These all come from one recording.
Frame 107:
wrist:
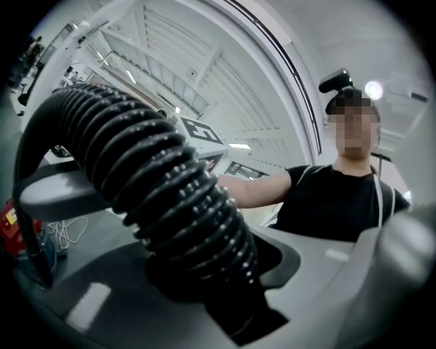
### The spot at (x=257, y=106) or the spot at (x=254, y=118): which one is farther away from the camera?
That's the spot at (x=254, y=118).

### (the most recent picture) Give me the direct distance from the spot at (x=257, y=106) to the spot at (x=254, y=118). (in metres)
Somewhere around 0.42m.

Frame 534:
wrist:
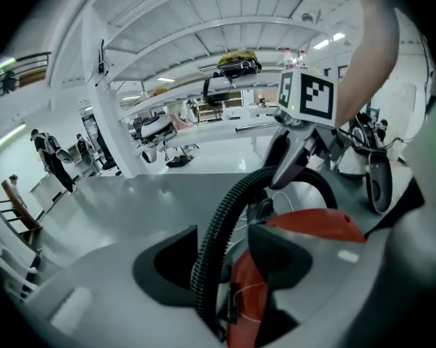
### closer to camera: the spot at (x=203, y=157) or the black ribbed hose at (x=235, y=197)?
The black ribbed hose at (x=235, y=197) is nearer the lens.

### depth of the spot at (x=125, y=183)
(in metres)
The spot at (x=125, y=183) sits about 1.15m away.

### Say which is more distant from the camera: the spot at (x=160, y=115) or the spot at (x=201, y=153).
The spot at (x=201, y=153) is the more distant one.

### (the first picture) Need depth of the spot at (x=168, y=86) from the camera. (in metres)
Roughly 1.11m.

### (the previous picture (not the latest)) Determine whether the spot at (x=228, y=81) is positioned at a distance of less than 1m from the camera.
no

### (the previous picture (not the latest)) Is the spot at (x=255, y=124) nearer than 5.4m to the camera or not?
yes

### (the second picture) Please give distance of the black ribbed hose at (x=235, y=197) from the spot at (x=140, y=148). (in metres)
It's about 1.26m.

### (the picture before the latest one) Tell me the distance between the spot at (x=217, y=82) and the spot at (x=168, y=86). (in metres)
I get 1.24m.

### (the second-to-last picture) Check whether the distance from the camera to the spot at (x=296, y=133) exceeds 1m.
yes

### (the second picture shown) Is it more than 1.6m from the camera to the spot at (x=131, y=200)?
no

